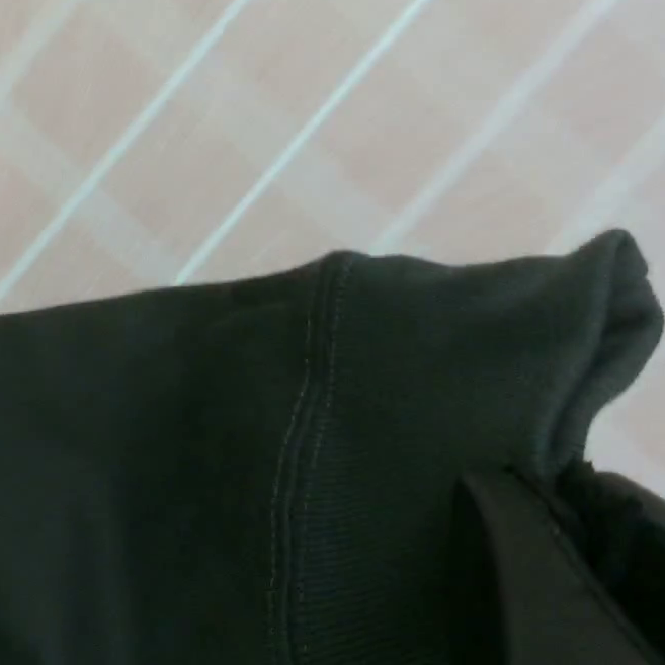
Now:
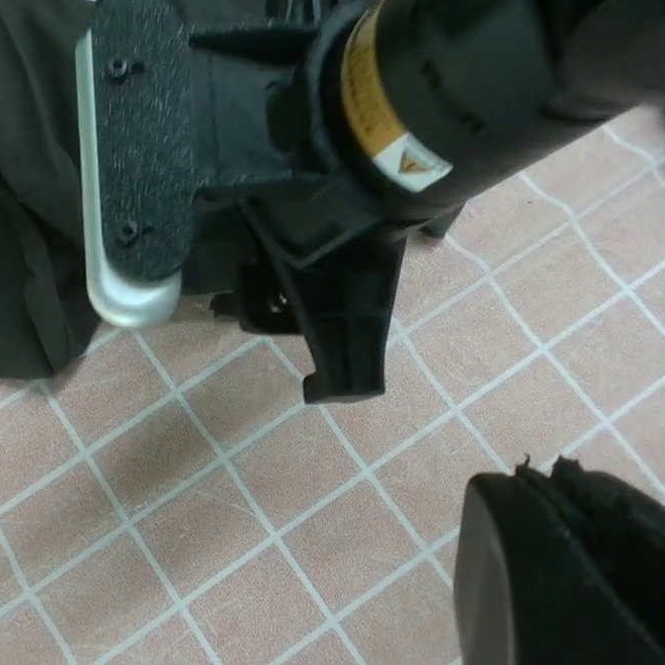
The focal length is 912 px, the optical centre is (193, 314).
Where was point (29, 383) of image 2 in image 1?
out of view
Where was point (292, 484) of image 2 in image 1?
out of view
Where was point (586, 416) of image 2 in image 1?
out of view
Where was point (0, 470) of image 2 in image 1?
out of view
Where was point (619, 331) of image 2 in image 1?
out of view
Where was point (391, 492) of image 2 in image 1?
out of view
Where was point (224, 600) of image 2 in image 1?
out of view
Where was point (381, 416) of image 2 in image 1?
out of view
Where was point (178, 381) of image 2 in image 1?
out of view
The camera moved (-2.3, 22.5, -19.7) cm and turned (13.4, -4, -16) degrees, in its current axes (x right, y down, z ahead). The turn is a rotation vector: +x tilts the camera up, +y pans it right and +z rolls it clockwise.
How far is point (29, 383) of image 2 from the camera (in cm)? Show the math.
In image 1: out of view, so can't triangulate
Estimated depth ≈ 41.2 cm
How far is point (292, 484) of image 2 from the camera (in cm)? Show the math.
In image 1: out of view, so can't triangulate
Estimated depth ≈ 39.0 cm
